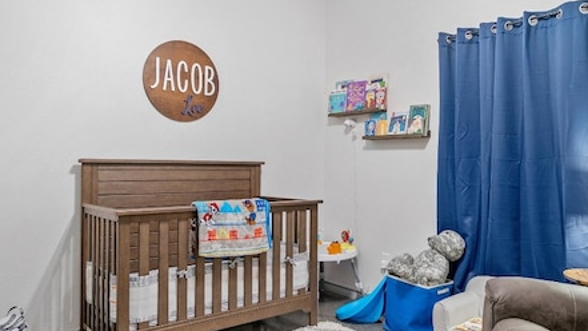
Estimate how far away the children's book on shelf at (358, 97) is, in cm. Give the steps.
Opposite edges: (357, 80), (354, 111)
Actual span ≈ 25.9 cm
Span in pixels = √((357 - 354)² + (111 - 80)²) = 31 px
Focal length ≈ 460 px
Distance from the camera = focal length · actual span / span in pixels = 460 · 25.9 / 31 = 384.3 cm
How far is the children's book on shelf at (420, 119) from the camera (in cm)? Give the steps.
Opposite edges: (418, 104), (418, 134)
Actual span ≈ 22.2 cm
Span in pixels = 134 - 104 = 30 px
Distance from the camera = focal length · actual span / span in pixels = 460 · 22.2 / 30 = 340.4 cm
